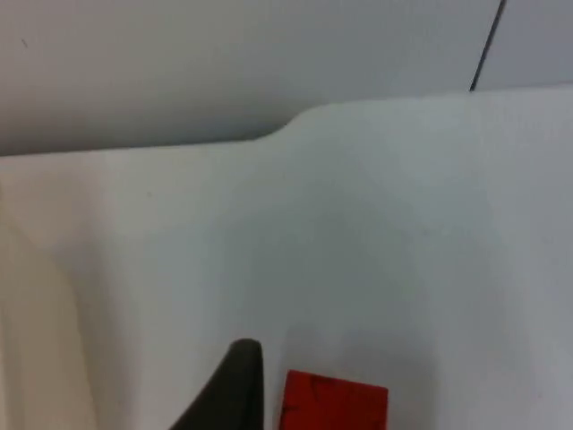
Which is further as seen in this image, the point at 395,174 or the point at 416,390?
the point at 395,174

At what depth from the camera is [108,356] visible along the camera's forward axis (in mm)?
319

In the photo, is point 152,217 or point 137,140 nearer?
point 152,217

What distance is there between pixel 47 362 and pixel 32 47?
208 mm

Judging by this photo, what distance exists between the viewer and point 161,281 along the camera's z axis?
339mm

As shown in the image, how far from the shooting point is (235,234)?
351mm

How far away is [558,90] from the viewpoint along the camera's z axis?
0.39 metres

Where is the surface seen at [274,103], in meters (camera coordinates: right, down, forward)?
(-0.008, -0.096, 0.412)

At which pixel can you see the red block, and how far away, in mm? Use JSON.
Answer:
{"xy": [333, 406], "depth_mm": 250}

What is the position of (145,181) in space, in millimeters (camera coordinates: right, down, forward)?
(-96, -34, 375)

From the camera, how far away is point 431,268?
1.084 ft

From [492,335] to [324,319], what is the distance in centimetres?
9.4

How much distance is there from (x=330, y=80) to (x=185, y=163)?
12.0 cm

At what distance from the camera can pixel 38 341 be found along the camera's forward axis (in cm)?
24.1

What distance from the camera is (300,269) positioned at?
13.23 inches

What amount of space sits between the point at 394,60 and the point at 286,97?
8.1 centimetres

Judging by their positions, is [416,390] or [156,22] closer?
[416,390]

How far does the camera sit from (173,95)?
39.8 centimetres
